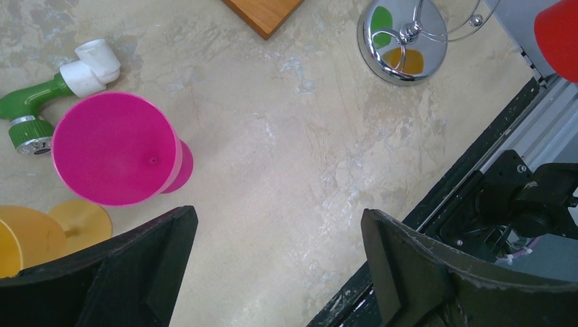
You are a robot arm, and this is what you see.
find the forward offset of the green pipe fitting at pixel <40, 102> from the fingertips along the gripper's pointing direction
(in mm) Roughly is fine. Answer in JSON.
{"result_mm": 192}

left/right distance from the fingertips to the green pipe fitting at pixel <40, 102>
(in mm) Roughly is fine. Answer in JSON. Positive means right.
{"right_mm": -278}

